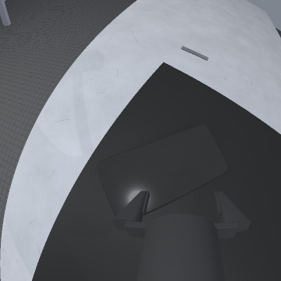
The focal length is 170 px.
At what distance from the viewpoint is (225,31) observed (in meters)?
0.33

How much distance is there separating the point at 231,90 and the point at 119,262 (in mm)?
300

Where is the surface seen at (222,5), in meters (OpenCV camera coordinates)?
(0.258, -0.503, 0.423)

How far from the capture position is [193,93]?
237mm

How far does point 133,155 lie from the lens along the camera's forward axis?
7.35 inches

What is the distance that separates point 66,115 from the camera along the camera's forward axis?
8.21 inches

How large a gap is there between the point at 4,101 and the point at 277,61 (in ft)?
6.23

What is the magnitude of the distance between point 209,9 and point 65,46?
5.285 feet

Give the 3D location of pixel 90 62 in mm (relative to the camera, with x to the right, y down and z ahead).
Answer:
(-85, -121, 246)

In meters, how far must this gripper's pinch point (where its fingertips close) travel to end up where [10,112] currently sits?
1.60

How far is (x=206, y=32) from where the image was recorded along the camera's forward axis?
0.32 meters

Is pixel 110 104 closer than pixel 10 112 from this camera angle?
Yes

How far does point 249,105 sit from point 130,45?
0.773 feet

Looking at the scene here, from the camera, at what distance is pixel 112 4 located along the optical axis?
1.91 meters

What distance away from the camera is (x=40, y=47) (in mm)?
1484

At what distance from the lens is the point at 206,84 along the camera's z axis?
0.811 ft

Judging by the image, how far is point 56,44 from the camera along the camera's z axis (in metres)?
1.50

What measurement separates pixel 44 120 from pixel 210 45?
1.094ft

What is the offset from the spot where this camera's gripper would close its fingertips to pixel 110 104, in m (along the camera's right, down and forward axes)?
(-0.081, -0.101, 0.059)

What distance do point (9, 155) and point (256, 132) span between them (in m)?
1.48

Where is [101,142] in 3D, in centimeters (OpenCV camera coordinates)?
(-4.7, 0.2, 19.9)
